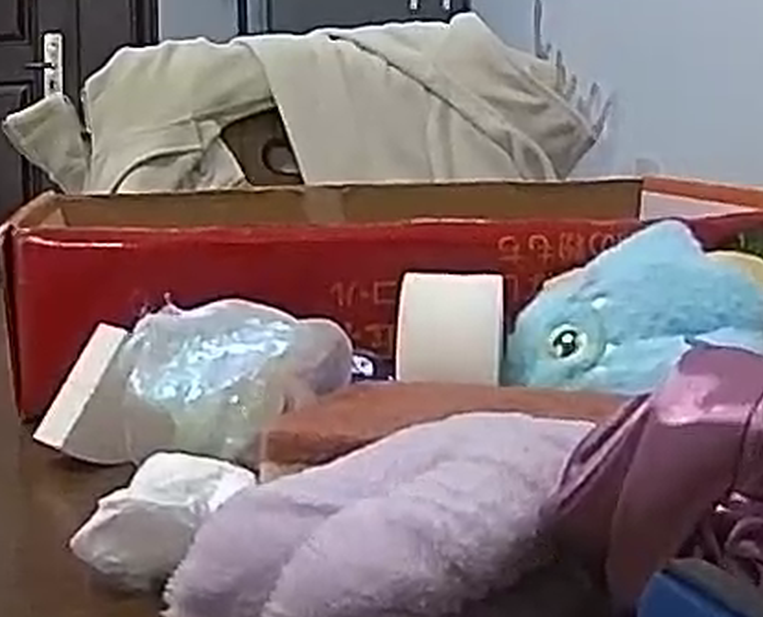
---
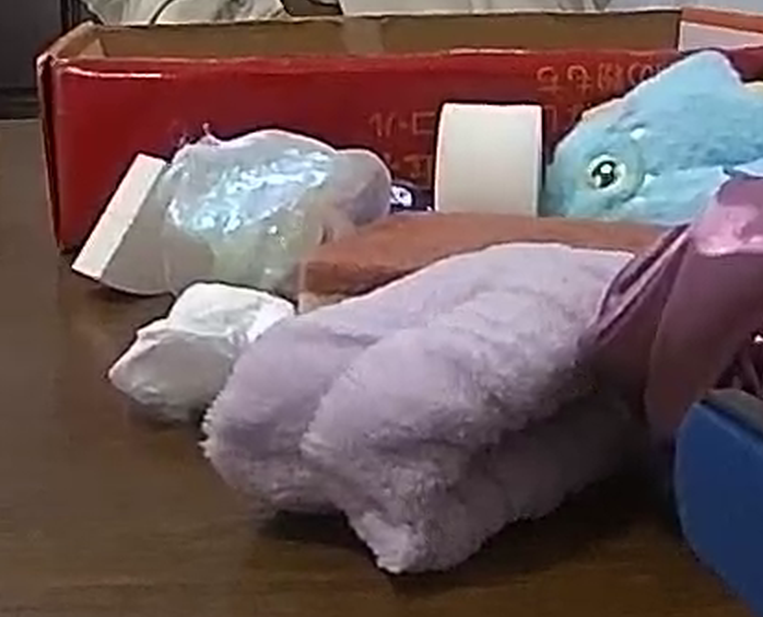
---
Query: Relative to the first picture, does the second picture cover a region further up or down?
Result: down
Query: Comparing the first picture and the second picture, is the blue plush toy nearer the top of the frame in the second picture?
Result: yes
